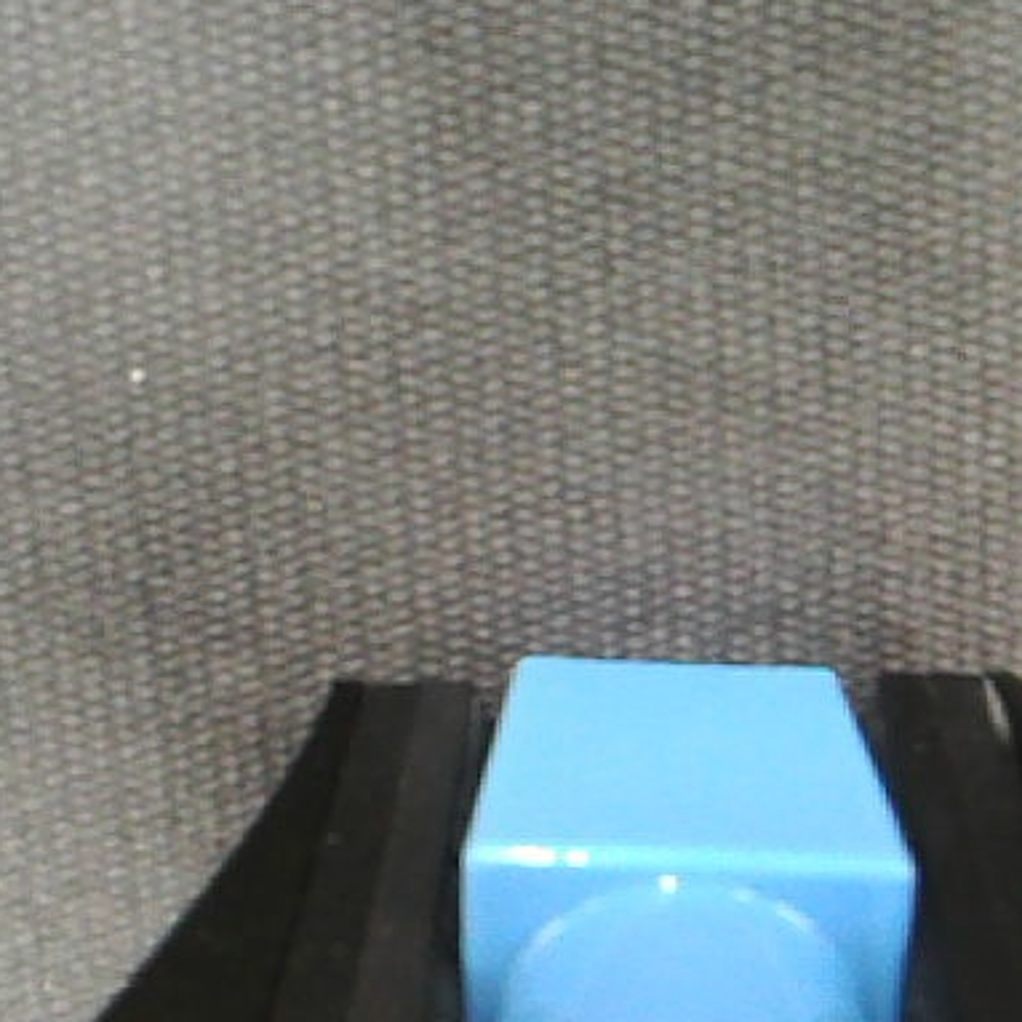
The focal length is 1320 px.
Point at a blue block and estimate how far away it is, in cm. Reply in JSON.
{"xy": [673, 801], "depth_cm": 8.9}
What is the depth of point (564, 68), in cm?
11.9
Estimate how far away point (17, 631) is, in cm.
13.0
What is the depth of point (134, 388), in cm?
12.5
